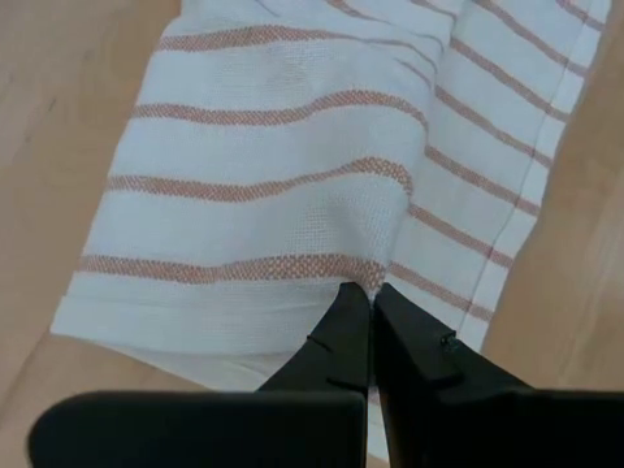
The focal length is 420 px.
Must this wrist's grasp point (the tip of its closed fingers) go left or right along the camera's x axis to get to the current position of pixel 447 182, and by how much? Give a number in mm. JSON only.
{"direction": "right", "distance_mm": 60}

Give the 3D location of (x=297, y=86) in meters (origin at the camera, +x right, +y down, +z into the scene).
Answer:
(-0.006, -0.064, 0.182)

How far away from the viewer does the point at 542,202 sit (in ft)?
0.804

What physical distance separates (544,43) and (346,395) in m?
0.283

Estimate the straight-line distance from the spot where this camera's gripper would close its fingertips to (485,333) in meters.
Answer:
0.153

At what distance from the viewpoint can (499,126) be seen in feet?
0.781

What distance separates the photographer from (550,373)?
0.242 meters

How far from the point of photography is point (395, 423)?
0.272 ft

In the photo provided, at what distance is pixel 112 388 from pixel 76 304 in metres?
0.043

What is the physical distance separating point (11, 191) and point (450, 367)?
0.191 m

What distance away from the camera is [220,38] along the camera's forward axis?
188 mm

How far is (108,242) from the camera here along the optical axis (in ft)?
0.584

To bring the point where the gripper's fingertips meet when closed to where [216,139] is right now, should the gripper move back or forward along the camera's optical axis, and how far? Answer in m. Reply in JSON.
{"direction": "forward", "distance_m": 0.074}

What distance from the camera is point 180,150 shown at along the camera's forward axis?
0.598 ft

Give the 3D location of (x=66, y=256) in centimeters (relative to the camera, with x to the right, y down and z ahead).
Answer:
(-10.5, 1.0, 18.3)

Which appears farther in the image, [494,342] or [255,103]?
[494,342]

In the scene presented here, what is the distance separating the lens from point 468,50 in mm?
234

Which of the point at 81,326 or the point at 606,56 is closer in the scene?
the point at 81,326

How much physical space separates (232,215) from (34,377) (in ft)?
0.353

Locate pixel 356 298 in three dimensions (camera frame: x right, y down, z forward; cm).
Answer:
(1.0, 1.5, 9.6)

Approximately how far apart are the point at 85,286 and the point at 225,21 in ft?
0.424

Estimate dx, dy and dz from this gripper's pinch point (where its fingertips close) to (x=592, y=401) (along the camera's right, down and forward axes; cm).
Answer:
(0.9, -0.6, -7.5)

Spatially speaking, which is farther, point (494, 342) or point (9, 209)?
point (494, 342)

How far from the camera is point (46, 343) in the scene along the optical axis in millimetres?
180

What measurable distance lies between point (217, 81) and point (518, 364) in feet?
0.722
